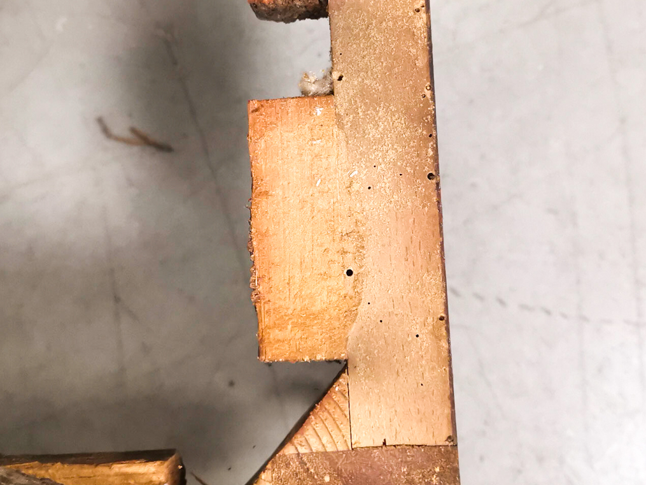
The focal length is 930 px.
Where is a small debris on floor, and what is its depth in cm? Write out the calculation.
Position in the image: (134, 138)
Edges: (97, 125), (173, 149)
Size in pixels = √((173 - 97)² + (149 - 125)²) = 80 px
True size ≈ 2.8 cm
Depth = focal length × true size / size in pixels = 930 × 2.8 / 80 = 32.5 cm
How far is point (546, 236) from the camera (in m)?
0.346
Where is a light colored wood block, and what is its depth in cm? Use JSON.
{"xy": [380, 67], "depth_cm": 19.4}
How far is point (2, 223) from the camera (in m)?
0.330
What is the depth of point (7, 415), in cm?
32.4
